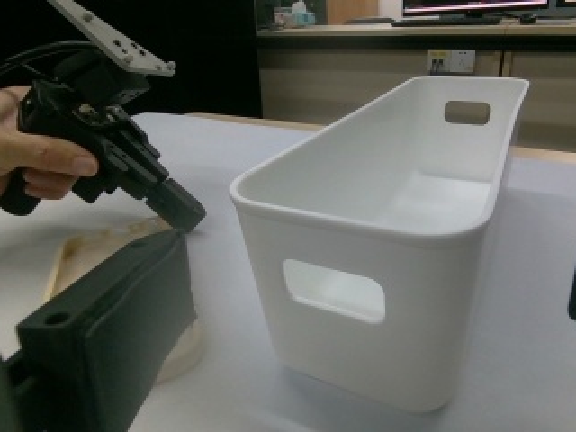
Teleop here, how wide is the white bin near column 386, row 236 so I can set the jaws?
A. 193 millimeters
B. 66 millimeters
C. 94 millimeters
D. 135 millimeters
C
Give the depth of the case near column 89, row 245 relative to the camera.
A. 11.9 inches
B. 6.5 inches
A
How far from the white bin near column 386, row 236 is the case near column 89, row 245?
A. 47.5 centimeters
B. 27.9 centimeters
B
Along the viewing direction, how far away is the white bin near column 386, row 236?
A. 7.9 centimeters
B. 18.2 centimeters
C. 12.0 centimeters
C
